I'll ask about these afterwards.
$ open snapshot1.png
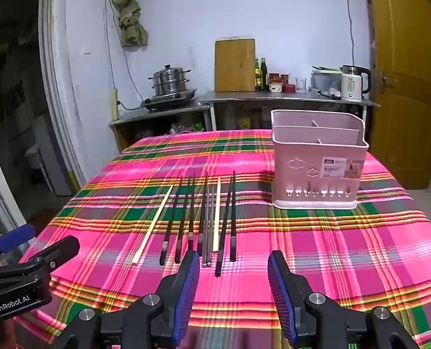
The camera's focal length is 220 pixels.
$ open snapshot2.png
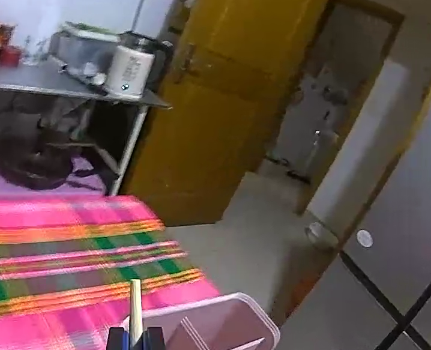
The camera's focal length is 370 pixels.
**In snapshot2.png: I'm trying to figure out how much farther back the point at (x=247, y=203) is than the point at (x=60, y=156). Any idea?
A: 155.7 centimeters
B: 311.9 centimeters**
A: 155.7 centimeters

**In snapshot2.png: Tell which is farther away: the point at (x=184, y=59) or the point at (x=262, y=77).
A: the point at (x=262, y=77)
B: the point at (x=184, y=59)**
A: the point at (x=262, y=77)

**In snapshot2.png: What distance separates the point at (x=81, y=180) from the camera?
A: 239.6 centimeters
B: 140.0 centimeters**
B: 140.0 centimeters

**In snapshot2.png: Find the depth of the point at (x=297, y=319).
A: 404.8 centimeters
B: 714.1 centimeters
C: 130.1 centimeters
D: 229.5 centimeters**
C: 130.1 centimeters

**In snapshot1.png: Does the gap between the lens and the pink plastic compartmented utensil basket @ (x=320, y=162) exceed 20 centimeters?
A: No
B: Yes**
B: Yes

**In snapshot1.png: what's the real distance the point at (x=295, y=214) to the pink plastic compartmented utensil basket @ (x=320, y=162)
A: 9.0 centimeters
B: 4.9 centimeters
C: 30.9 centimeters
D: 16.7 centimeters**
A: 9.0 centimeters

